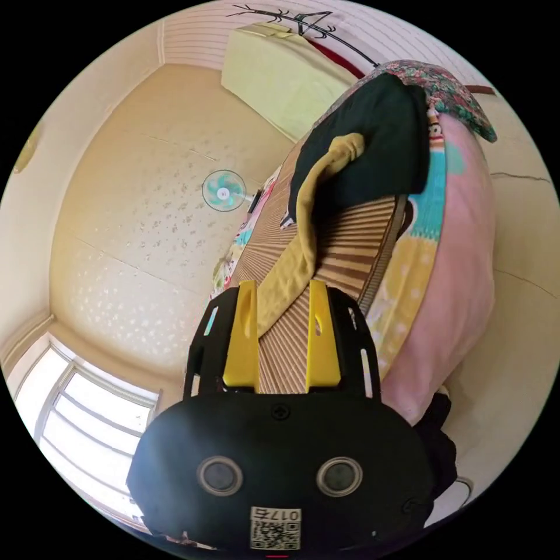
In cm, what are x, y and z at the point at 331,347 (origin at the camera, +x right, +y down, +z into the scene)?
(2.5, 2.9, 7.1)

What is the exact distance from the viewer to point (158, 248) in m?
1.284

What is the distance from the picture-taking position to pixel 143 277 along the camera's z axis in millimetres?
1277

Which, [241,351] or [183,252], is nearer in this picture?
[241,351]

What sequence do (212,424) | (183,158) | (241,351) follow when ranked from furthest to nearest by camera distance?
(183,158) → (241,351) → (212,424)

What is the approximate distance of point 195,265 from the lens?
1.459 m

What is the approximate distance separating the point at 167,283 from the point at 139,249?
1.458 feet

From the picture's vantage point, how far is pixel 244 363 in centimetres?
6.6

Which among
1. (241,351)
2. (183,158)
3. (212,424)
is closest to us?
(212,424)

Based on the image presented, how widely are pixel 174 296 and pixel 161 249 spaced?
1.570 feet

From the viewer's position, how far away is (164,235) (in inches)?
50.38

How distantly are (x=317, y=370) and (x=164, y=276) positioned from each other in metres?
1.726

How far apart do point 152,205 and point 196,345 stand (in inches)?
69.76

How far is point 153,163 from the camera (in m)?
1.024

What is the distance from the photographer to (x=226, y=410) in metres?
0.044

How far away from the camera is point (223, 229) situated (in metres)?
1.476

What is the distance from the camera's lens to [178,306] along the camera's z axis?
1493 mm

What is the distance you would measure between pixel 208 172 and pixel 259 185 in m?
0.525

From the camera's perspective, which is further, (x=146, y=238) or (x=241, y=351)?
(x=146, y=238)

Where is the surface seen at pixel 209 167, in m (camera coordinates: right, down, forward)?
(-0.663, -1.133, 1.232)

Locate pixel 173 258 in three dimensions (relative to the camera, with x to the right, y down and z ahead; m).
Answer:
(-1.005, -0.261, 1.362)

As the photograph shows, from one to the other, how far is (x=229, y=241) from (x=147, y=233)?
0.833 meters
